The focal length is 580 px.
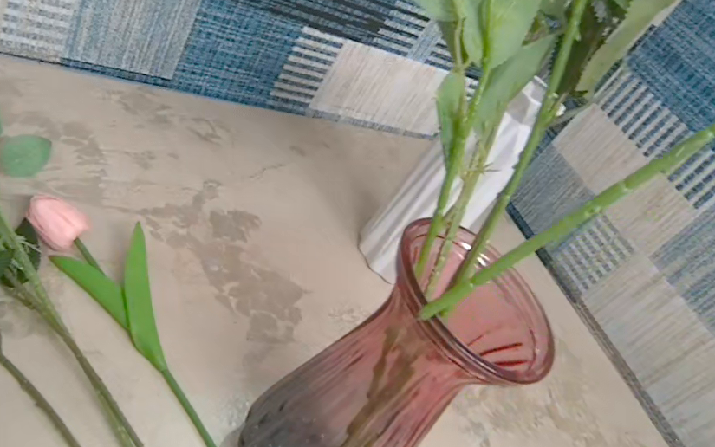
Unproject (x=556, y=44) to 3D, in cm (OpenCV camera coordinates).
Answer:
(10.0, -8.7, 30.7)

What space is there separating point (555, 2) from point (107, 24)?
47.9cm

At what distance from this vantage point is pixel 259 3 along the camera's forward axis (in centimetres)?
65.3

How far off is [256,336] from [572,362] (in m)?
0.435

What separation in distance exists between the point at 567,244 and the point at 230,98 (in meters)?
0.547

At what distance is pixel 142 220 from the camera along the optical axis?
0.509 m

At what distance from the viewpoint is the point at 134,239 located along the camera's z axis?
0.451 meters

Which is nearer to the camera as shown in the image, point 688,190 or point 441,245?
point 441,245

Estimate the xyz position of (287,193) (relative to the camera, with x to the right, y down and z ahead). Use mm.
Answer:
(-84, -34, 654)

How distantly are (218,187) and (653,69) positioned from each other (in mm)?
619

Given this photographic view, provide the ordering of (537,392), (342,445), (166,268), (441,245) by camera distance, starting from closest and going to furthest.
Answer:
1. (441,245)
2. (342,445)
3. (166,268)
4. (537,392)

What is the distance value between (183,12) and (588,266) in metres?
0.660

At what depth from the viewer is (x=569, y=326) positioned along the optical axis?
0.815m

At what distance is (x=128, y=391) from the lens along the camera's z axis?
16.03 inches

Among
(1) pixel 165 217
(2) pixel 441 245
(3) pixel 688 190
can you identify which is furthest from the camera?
(3) pixel 688 190

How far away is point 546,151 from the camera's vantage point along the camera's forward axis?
966mm

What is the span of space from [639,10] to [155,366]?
0.373m

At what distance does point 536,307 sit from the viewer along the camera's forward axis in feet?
1.152

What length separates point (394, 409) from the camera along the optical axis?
0.340m

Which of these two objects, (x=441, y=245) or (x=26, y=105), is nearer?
(x=441, y=245)

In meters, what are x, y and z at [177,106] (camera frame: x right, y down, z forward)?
(-0.210, -0.126, 0.641)

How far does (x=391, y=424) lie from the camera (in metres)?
0.347

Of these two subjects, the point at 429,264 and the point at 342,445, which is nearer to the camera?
the point at 429,264
